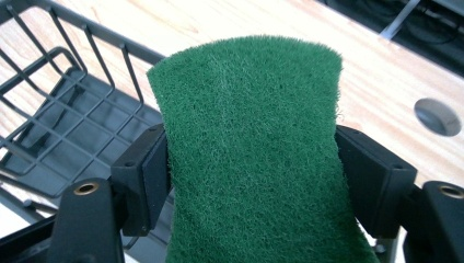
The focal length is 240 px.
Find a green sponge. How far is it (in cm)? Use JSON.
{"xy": [245, 90], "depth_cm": 8.3}
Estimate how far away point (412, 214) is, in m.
0.064
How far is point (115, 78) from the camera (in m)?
0.244
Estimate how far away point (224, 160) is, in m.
0.079
